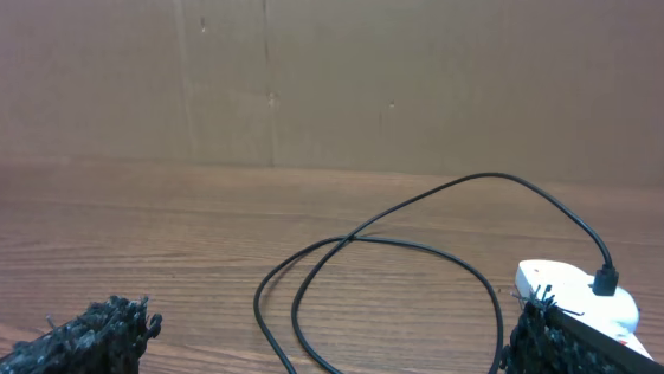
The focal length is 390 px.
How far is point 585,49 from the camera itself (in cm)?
52.7

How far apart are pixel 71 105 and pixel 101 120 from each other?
0.06 metres

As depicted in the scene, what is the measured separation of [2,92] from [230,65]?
16.72 inches

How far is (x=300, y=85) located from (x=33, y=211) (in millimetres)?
413

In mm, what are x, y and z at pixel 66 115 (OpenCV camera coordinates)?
(-467, -126, 670)

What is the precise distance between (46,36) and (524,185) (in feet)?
2.62

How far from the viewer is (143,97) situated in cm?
63.9

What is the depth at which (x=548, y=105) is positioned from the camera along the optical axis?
1.851ft

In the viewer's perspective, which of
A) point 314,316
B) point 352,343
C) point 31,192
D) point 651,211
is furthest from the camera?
point 31,192

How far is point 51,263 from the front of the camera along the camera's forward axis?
0.42 metres

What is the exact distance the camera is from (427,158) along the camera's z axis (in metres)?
0.62

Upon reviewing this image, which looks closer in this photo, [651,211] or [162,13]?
[651,211]

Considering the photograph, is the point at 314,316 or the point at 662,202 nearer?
the point at 314,316

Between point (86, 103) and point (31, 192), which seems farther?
point (86, 103)

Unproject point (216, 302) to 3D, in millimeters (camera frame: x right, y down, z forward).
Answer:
(-110, 109, 366)

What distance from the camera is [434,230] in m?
0.48

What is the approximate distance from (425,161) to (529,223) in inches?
7.43

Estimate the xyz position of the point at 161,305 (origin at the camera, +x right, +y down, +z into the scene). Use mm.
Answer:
(-159, 111, 361)

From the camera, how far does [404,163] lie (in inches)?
24.78

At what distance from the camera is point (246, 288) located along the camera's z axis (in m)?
0.38

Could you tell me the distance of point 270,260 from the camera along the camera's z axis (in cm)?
42.2

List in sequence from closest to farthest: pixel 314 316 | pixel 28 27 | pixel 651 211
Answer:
1. pixel 314 316
2. pixel 651 211
3. pixel 28 27

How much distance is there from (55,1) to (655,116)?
924 mm
